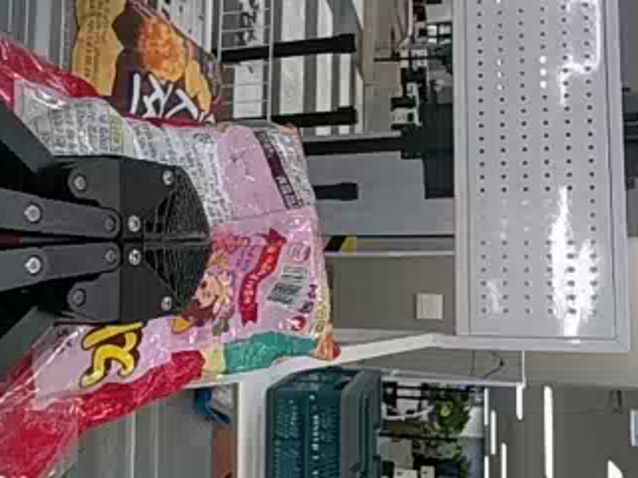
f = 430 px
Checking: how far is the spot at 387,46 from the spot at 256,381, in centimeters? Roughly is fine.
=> Around 733 cm, point to point.
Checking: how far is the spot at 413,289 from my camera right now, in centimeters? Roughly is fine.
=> Roughly 211 cm.
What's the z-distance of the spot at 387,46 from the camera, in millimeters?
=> It's about 7289 mm away.
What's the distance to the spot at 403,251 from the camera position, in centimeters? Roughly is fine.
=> The spot at 403,251 sits about 198 cm away.
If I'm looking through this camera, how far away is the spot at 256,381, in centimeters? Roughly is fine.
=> Somewhere near 106 cm.
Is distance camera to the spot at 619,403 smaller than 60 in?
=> no
